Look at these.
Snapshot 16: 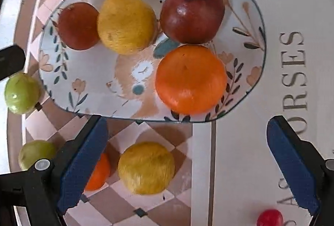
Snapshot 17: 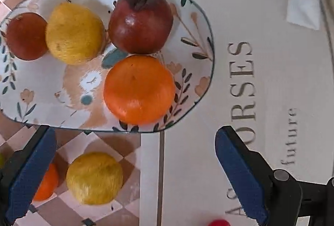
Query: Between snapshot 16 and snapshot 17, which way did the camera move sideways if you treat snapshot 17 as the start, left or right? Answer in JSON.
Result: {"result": "left"}
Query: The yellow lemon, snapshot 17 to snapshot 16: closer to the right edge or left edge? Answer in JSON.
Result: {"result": "right edge"}
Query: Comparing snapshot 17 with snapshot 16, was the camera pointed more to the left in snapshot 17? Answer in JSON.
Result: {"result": "no"}
